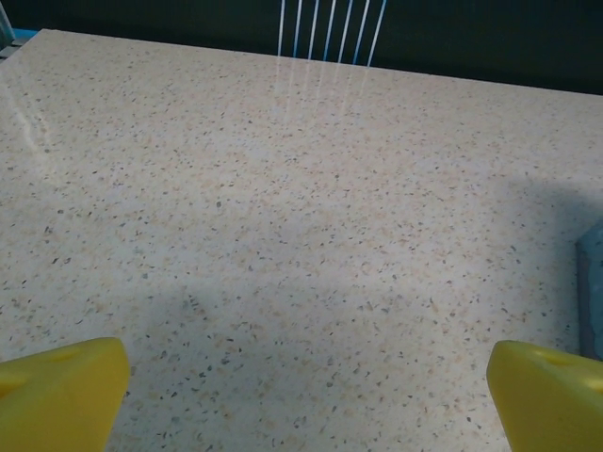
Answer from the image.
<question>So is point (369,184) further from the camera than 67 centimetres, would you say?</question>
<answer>no</answer>
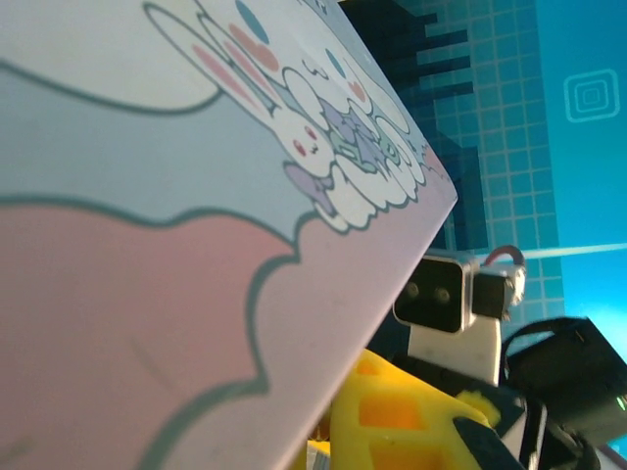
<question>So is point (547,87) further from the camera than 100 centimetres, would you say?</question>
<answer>no</answer>
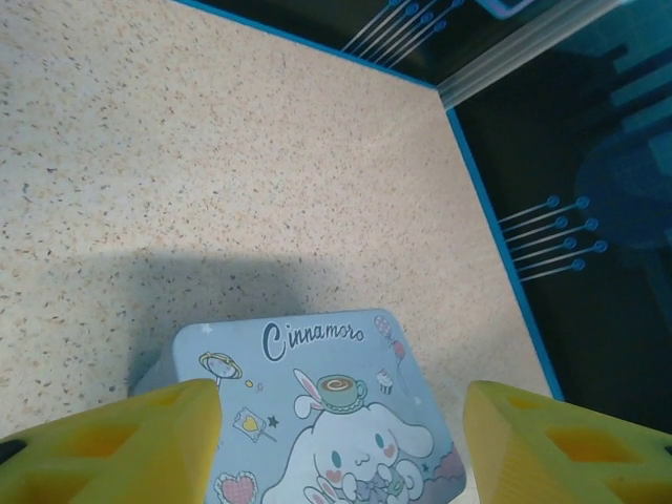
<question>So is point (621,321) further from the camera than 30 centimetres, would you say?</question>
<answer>yes</answer>
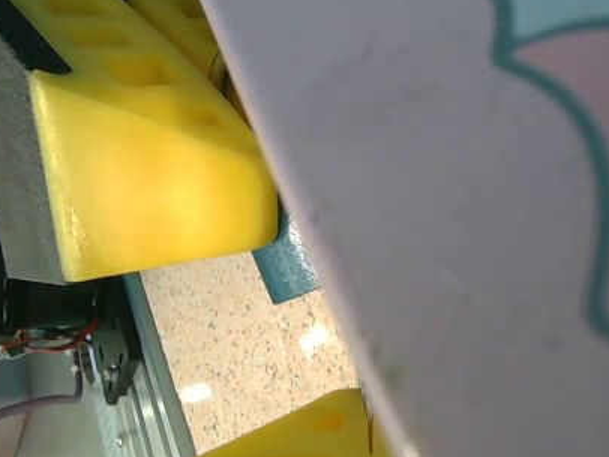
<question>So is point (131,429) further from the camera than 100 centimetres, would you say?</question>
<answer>no</answer>
